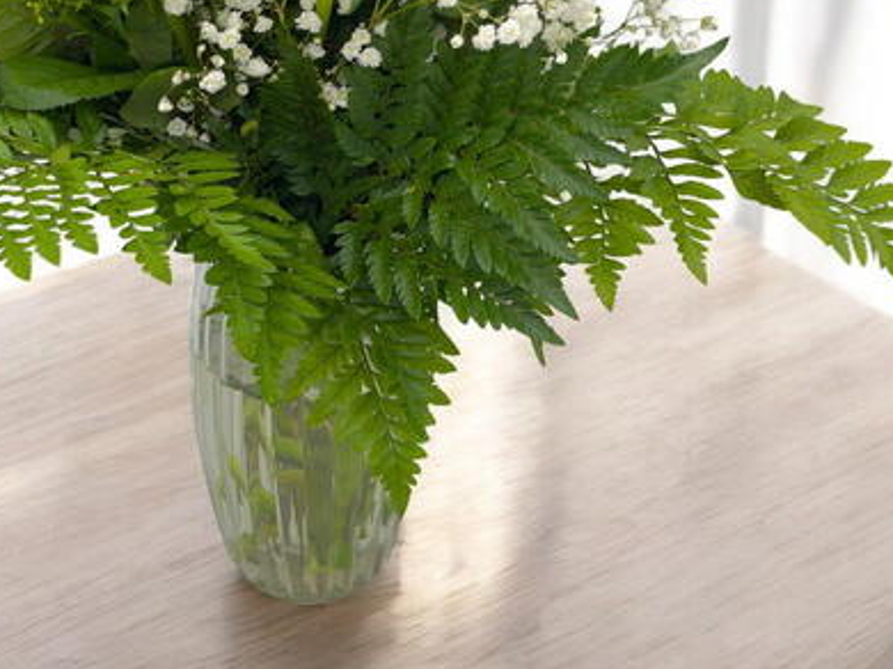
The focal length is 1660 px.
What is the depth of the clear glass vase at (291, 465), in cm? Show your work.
Endpoints: (192, 309), (394, 549)
Physical span ≈ 17.9 cm
Apparent span = √((394 − 192)² + (549 − 309)²) = 314 px
Depth = focal length × physical span / apparent span = 1660 × 17.9 / 314 = 94.6 cm
